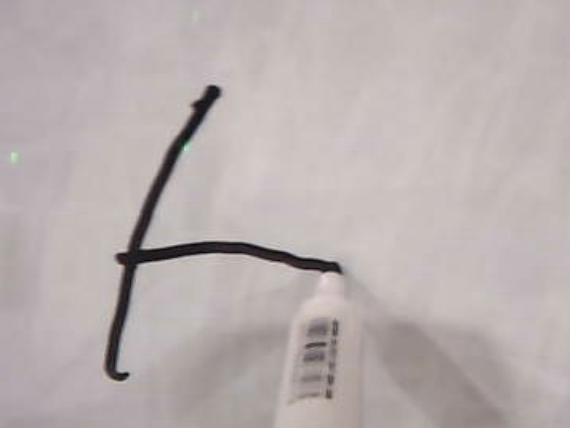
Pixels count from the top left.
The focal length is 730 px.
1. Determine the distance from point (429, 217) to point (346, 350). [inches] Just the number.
1.7
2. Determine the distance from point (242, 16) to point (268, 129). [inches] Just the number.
0.9
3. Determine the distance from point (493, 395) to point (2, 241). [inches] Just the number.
5.0
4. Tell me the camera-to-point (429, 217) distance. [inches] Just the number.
6.4
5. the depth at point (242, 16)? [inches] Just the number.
6.4
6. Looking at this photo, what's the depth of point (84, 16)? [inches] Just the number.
6.7
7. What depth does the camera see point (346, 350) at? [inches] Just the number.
5.3
